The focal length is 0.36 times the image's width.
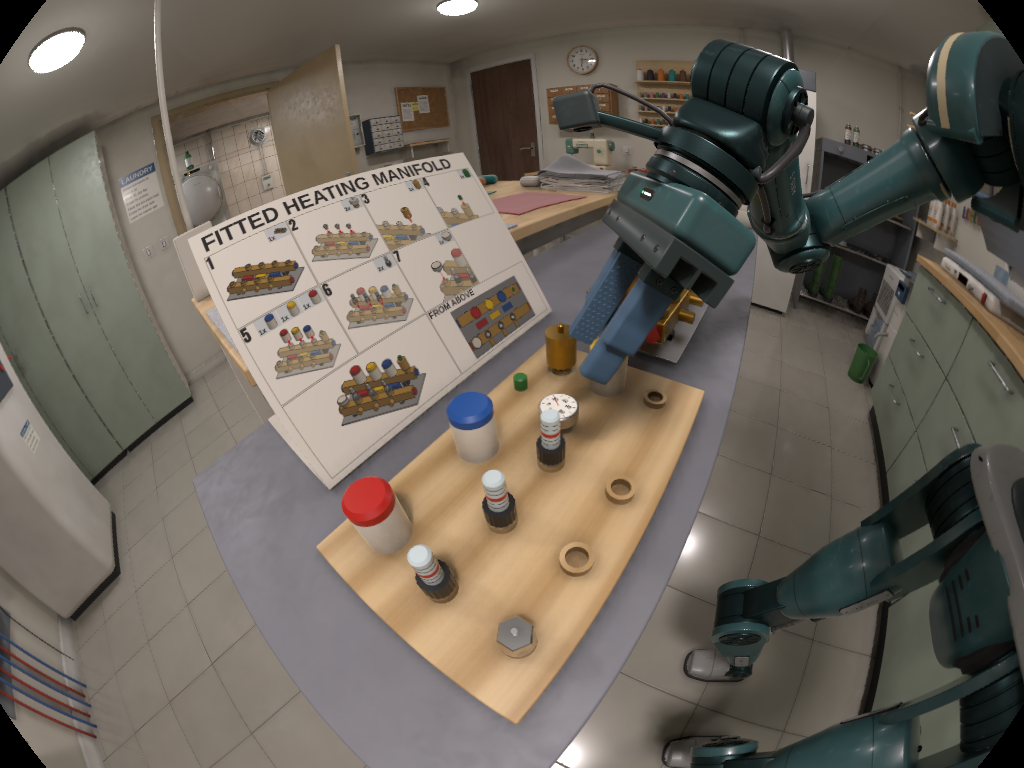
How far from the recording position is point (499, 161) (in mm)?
3432

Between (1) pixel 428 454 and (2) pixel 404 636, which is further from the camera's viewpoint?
(1) pixel 428 454

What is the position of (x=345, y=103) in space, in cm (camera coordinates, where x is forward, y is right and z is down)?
(165.2, -105.5, -177.7)

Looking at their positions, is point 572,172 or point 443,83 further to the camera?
point 443,83

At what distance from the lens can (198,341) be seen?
210.4cm

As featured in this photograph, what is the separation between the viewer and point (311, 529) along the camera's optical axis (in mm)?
290

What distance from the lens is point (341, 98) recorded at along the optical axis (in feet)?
5.291

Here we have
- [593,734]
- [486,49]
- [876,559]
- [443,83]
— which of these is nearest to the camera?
[876,559]

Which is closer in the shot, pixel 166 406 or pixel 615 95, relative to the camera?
pixel 166 406

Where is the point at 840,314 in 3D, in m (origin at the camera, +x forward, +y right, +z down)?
(2.114, 2.733, -0.578)

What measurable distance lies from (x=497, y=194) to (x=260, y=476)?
1.244 metres

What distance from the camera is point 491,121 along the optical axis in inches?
124.90

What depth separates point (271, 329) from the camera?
302 millimetres

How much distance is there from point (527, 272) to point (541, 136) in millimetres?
3322

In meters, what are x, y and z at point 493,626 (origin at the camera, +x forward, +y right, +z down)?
(0.212, -0.013, 0.167)

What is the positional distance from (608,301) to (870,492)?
1.679 metres

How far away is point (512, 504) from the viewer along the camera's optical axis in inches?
10.47

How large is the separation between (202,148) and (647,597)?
16.355 ft

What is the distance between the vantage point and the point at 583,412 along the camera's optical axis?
378 millimetres

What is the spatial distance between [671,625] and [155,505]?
7.821 ft

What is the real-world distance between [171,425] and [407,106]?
352.8cm

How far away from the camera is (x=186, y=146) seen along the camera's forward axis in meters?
2.200

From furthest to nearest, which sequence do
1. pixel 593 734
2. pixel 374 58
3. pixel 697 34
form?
pixel 374 58
pixel 697 34
pixel 593 734
